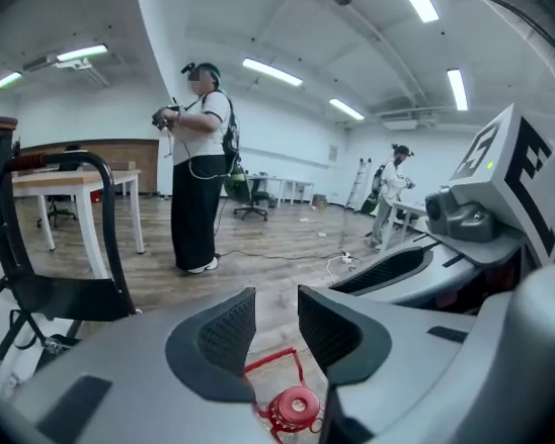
Estimate the camera's range to the standing person at (193, 186). Tell me briefly.
Its depth is about 0.84 m.
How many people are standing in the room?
Two people
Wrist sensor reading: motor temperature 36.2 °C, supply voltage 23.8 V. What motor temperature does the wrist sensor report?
36.2 °C
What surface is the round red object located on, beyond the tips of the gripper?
The round red object is on the wooden-looking floor.
Okay, the spot at pixel (269, 230) versus the spot at pixel (202, 99): which one's closer to the camera? Tell me briefly.
It's the spot at pixel (202, 99).
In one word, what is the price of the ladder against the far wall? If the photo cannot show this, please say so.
Unknown
